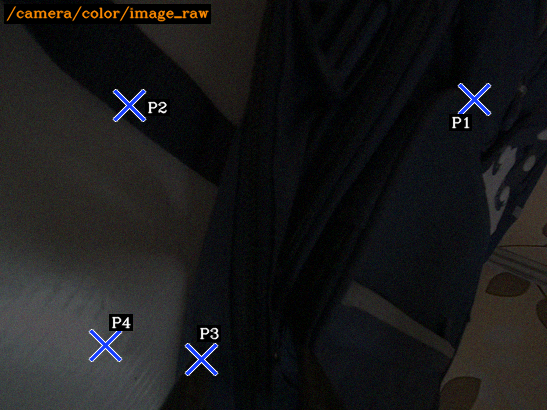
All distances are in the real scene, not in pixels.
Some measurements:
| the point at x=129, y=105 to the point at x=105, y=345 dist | 91 millimetres |
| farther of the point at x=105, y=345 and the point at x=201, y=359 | the point at x=105, y=345 |
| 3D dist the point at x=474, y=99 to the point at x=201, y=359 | 185 millimetres |
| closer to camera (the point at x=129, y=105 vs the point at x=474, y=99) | the point at x=129, y=105 |
